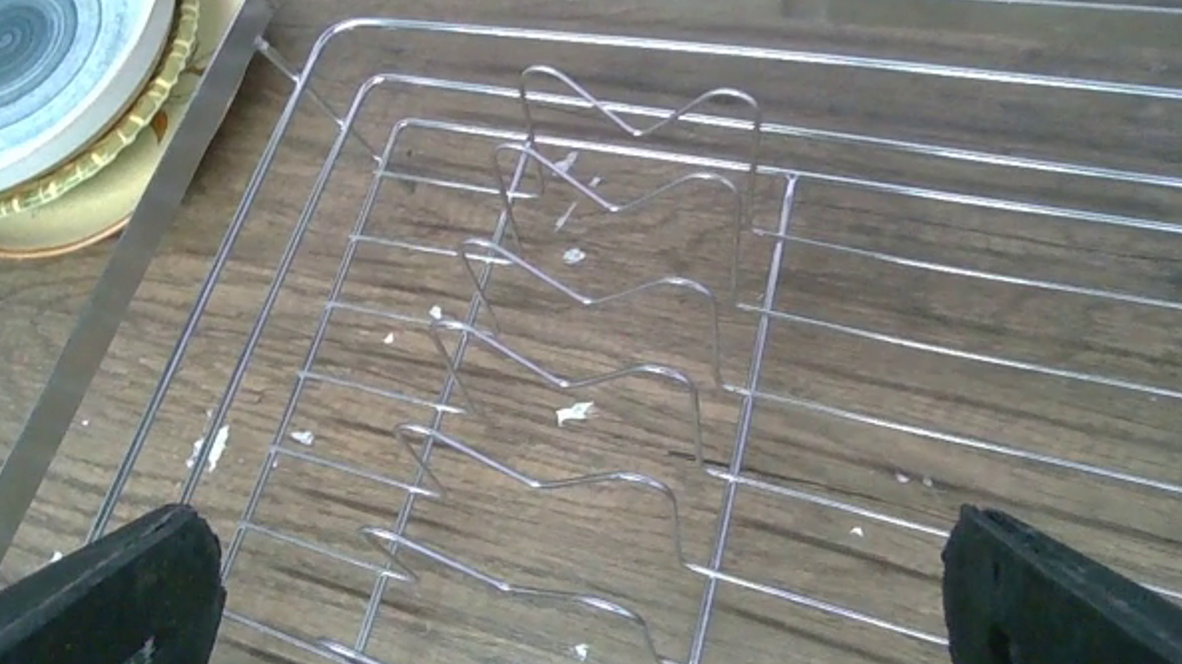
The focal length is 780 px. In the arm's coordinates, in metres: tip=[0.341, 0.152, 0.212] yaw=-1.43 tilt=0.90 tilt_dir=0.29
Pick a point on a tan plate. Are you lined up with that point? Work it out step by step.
Tan plate: at (96, 210)
Spot straight below the gripper: (684, 613)
Gap right in the picture: about -0.261 m
Gap up in the picture: about 0.171 m
Picture right, in the arm's axes = (cos(yaw), sin(yaw)) = (cos(-1.43), sin(-1.43)) = (0.140, -0.990)
Picture up, in the arm's axes = (-sin(yaw), cos(yaw)) = (0.990, 0.140)
Move = gap right * picture right + gap up * picture up = -0.261 * (0.140, -0.990) + 0.171 * (0.990, 0.140) = (0.133, 0.282) m
New position = tip + move = (0.341, 0.152) + (0.133, 0.282) = (0.474, 0.434) m
Distance to move = sqrt(0.133^2 + 0.282^2) = 0.312 m
Lined up (within 0.02 m)? 0.312 >= 0.02, so no
